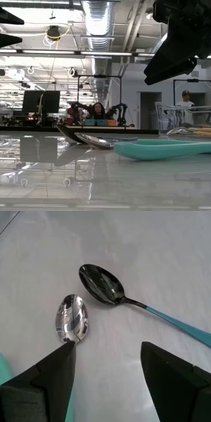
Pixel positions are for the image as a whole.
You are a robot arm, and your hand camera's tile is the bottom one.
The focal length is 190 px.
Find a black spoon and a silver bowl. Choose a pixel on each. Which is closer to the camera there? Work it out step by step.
Black spoon: at (158, 316), depth: about 22.9 cm
Silver bowl: at (71, 320), depth: about 20.7 cm
Comparison: 20.7 < 22.9
Closer: silver bowl
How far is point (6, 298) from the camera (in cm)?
25.4
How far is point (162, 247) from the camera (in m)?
0.280
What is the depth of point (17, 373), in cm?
20.6
